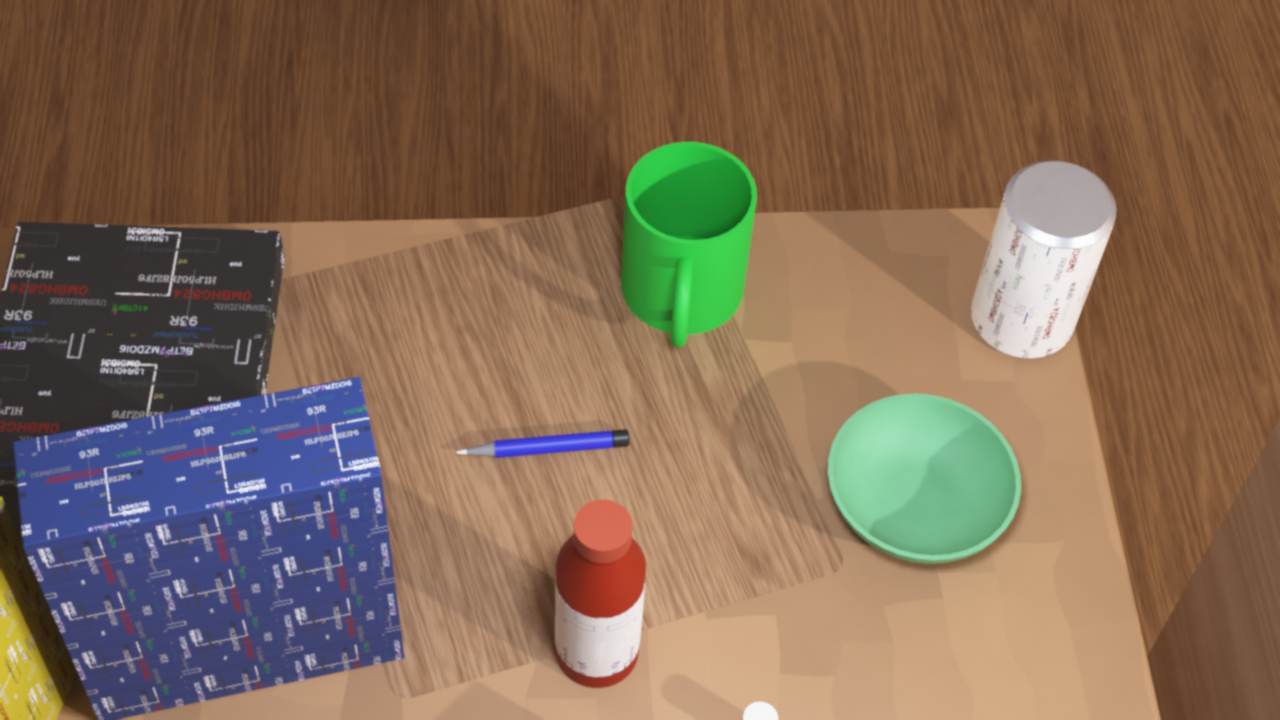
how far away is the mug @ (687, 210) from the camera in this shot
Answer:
4.2 ft
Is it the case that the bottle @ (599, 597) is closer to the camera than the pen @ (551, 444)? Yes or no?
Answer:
Yes
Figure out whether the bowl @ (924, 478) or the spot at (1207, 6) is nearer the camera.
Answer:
The bowl @ (924, 478)
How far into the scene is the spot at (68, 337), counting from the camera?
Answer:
4.0 ft
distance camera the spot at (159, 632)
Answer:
3.4 ft
